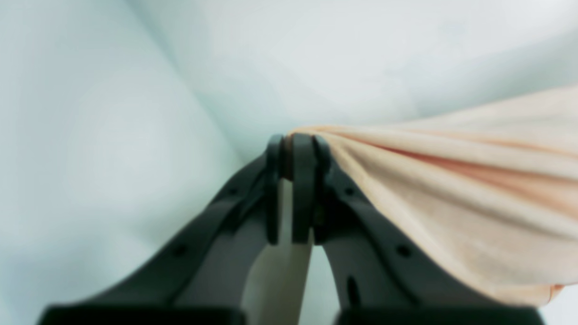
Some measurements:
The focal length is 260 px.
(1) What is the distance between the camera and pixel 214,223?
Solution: 7.0 centimeters.
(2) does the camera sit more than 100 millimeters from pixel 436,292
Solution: No.
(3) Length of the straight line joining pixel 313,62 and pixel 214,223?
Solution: 48.4 centimeters.
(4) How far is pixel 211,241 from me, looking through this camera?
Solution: 6.5 centimeters.
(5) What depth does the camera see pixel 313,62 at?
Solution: 50.0 centimeters.
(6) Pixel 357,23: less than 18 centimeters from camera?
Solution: No.
